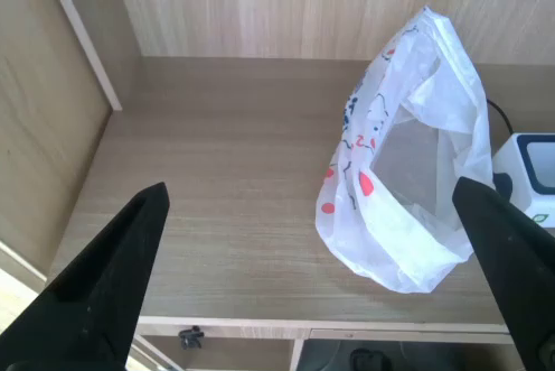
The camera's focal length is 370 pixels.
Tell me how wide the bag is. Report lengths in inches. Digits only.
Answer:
8.0
